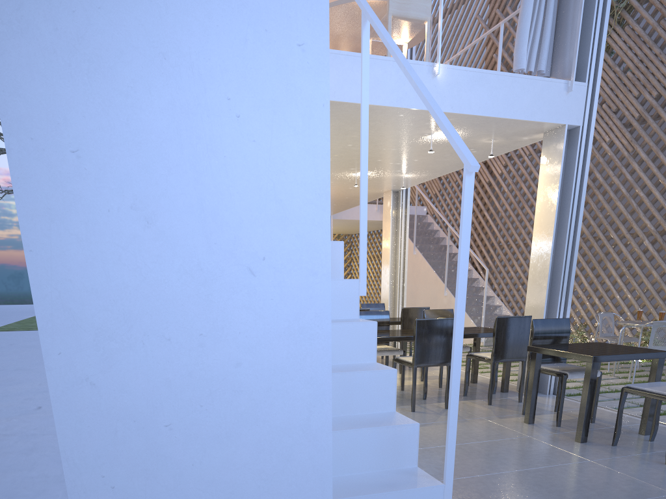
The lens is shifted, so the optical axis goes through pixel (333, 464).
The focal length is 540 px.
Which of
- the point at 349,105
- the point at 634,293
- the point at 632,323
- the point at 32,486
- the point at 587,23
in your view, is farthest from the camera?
the point at 634,293

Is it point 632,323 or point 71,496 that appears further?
point 632,323

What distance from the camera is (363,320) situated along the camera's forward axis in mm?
1233

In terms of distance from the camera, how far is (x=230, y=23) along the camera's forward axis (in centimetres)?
31

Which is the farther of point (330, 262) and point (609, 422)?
point (609, 422)

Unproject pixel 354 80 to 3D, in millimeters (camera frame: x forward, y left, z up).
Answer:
(2054, -84, 1476)

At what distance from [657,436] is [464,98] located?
158 cm

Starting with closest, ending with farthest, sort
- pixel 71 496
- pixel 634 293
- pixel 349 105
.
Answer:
pixel 71 496 < pixel 349 105 < pixel 634 293

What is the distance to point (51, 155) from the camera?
1.01 feet

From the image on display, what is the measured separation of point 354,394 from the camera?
3.68 feet

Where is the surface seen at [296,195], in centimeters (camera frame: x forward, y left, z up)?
(36, 2, 18)

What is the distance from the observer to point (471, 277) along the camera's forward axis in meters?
5.65

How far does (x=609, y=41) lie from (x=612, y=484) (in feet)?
13.8

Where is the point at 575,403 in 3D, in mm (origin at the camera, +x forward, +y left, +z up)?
(2598, -1176, 295)

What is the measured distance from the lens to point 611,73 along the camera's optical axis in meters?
4.00

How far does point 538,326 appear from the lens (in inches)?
89.2

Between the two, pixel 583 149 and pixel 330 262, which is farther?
pixel 583 149

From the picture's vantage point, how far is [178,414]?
0.37 metres

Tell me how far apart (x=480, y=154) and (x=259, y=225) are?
315 cm

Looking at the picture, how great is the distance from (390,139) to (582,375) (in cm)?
151

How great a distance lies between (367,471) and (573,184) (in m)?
2.20

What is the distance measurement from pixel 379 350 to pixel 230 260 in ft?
8.31

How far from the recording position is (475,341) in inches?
120
